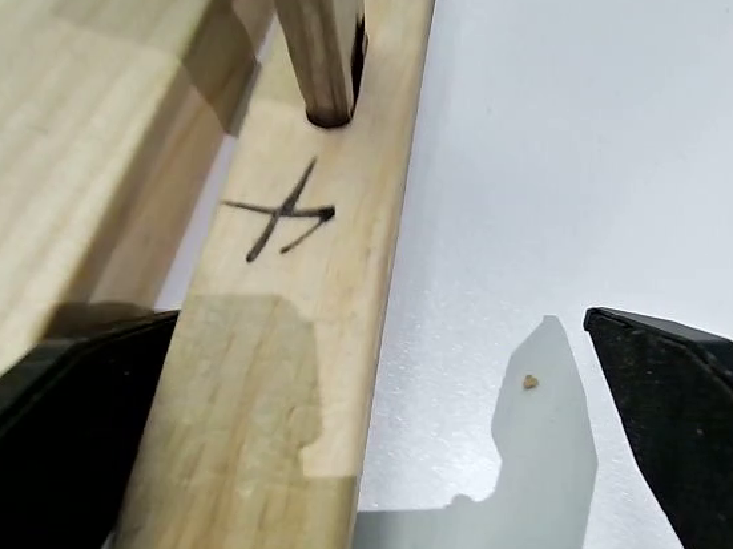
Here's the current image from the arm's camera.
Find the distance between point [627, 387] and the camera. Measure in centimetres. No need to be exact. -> 8 cm
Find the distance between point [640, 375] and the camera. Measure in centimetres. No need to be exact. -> 8 cm
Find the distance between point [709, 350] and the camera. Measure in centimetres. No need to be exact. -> 7 cm
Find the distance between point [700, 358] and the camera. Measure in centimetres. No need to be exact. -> 6 cm
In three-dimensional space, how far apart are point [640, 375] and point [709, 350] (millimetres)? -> 17 mm
